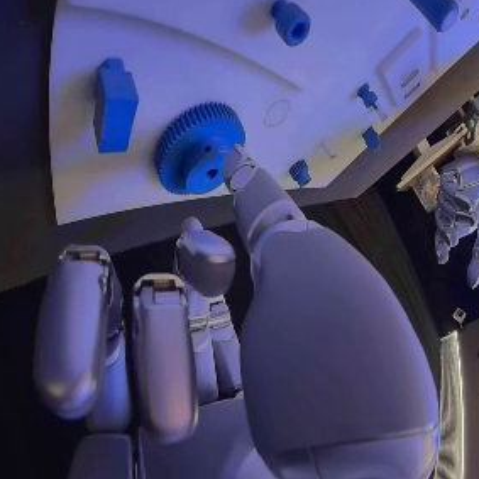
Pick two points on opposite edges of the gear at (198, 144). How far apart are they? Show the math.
Actual span ≈ 5.2 cm
Opposite edges: (173, 191), (221, 104)
Span in pixels = √((221 − 173)² + (191 − 104)²) = 99 px
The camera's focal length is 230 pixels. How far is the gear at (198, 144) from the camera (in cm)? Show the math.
Distance from the camera = focal length × actual span ÷ span in pixels = 230 × 5.2 ÷ 99 = 12.1 cm
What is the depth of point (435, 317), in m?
2.302
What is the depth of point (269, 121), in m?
0.161
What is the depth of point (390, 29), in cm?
12.2
